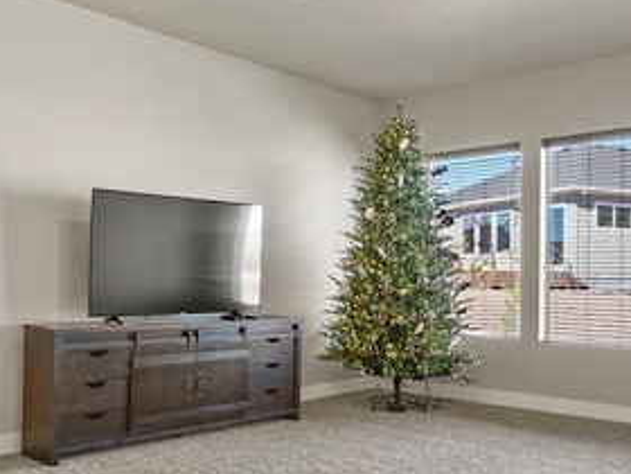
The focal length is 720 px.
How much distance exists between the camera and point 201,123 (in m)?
5.69

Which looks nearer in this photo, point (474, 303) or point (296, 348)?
point (296, 348)

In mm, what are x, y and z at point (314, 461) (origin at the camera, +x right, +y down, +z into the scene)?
(-13, 1348, 4284)

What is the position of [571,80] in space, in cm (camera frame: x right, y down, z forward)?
(211, -129, 624)

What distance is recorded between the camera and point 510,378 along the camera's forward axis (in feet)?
21.0

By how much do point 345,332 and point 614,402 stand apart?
2.18m

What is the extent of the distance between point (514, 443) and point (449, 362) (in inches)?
51.7

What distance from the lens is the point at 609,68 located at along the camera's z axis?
6034 mm

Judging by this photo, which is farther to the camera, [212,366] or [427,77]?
[427,77]

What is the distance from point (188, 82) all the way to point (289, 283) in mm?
1952

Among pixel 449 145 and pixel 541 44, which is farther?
pixel 449 145

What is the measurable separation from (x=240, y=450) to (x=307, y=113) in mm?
3325

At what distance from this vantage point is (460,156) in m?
6.96

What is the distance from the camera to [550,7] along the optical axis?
4.96 m

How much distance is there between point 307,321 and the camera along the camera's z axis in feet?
21.6

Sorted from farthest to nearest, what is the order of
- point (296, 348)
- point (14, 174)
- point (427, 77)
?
point (427, 77)
point (296, 348)
point (14, 174)

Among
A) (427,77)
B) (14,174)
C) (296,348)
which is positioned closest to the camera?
(14,174)

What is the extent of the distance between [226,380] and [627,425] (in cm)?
306

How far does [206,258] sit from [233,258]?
259 millimetres

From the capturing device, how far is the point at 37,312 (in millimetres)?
4532

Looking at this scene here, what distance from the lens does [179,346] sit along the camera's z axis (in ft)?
15.5

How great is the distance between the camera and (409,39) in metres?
5.56

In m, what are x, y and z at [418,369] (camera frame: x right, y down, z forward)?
(0.83, 1.09, 5.98)
